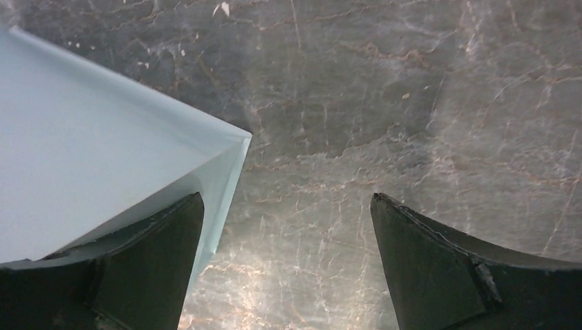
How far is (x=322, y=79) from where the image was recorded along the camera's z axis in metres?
0.182

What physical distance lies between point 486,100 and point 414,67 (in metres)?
0.043

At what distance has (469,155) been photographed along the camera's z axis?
0.174m

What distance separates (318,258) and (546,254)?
0.469 ft

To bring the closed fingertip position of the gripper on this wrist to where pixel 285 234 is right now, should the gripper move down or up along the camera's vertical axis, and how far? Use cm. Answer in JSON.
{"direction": "down", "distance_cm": 3.5}

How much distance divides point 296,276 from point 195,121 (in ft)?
0.463

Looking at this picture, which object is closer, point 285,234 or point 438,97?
point 438,97

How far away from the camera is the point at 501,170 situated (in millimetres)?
171

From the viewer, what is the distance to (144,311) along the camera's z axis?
90 millimetres

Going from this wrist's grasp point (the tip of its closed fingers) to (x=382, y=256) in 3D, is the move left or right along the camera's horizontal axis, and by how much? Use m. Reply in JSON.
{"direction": "right", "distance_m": 0.043}

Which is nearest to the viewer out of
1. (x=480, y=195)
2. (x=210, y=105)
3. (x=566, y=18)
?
(x=566, y=18)

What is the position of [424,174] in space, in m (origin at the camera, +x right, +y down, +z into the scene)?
(0.084, 0.006, 0.184)

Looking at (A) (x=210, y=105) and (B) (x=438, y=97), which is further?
(A) (x=210, y=105)

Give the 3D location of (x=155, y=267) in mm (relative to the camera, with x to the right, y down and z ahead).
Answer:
(-44, 33, 97)

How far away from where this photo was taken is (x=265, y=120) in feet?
0.657

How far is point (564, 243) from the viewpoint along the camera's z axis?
175mm

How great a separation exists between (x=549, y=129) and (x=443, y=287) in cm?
13.7

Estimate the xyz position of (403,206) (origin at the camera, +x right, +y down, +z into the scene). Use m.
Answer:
(0.048, 0.017, 0.124)

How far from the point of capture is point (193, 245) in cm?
13.4

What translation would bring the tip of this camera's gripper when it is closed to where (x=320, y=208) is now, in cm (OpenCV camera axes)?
(2.3, 1.3, 6.0)

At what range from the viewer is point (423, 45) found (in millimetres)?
163

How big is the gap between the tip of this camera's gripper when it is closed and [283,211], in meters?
0.071

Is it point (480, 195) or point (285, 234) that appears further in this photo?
point (285, 234)

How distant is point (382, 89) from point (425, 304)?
0.123 m

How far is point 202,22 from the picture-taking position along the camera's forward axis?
0.626ft

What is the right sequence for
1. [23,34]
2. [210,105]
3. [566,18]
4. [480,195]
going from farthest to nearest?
1. [23,34]
2. [210,105]
3. [480,195]
4. [566,18]

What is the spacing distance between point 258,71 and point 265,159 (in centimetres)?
5.9
